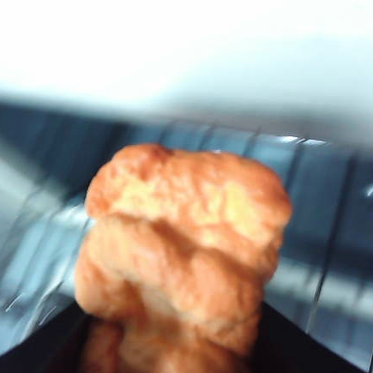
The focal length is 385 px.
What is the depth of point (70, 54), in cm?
11.2
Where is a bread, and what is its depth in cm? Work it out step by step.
Pixel: (181, 275)
Opposite edges: (75, 269), (263, 299)
Size in pixels = √((263 − 75)² + (299 − 269)²) = 190 px
Real size ≈ 4.3 cm
Distance = focal length × real size / size in pixels = 385 × 4.3 / 190 = 8.7 cm
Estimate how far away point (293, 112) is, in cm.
10.6
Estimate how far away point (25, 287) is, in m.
0.290
